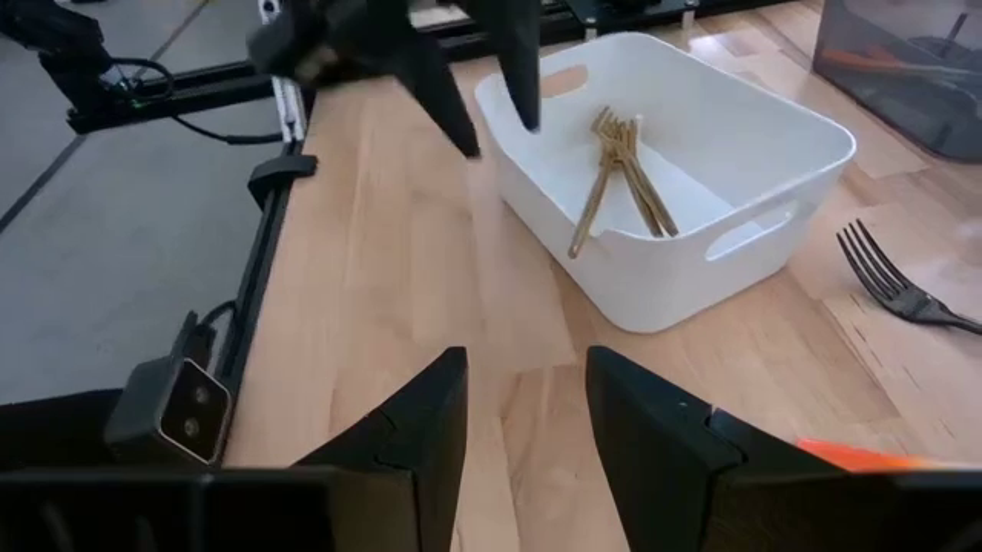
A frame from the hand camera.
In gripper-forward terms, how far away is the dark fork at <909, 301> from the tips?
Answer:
0.149 m.
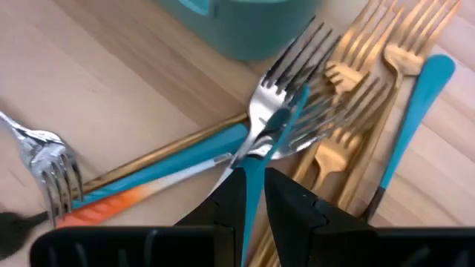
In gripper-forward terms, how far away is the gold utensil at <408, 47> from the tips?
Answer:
0.074 m.
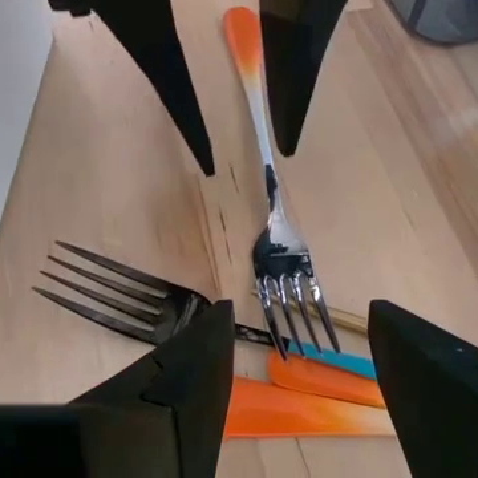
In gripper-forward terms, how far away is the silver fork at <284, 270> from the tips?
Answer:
0.070 m.
